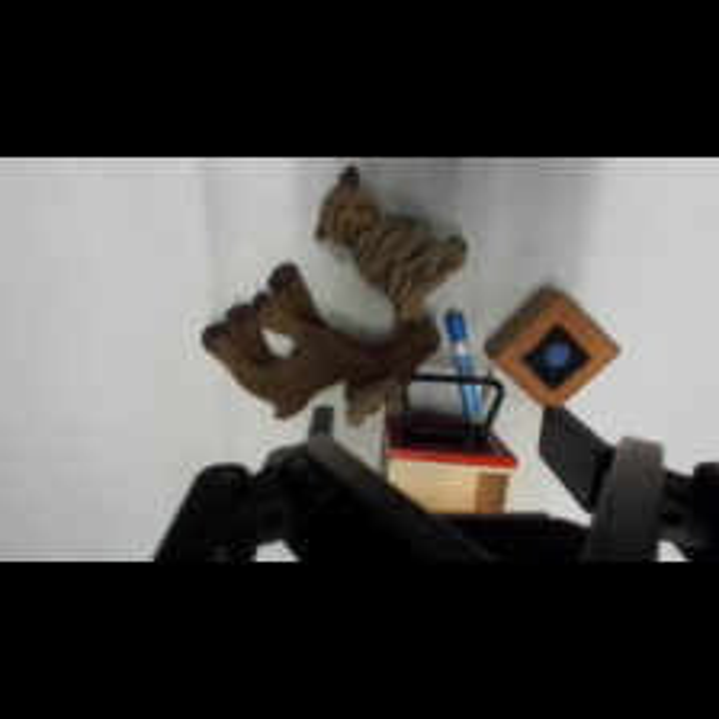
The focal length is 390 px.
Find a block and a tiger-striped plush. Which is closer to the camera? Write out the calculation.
Block: at (550, 348), depth ~ 36.8 cm
Tiger-striped plush: at (399, 255), depth ~ 31.6 cm
Compare the depths: 31.6 < 36.8
Closer: tiger-striped plush
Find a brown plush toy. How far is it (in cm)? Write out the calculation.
Location: (322, 354)
Edges: (227, 319), (403, 390)
Size in pixels = sqrt((403 - 227)**2 + (390 - 319)**2) = 190 px
Actual size ~ 18.8 cm
Depth = focal length * actual size / size in pixels = 390 * 18.8 / 190 = 38.6 cm
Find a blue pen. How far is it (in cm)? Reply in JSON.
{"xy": [454, 319], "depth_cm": 39.0}
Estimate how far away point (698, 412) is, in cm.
42.0
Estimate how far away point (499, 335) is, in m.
0.396
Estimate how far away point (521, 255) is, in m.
0.383
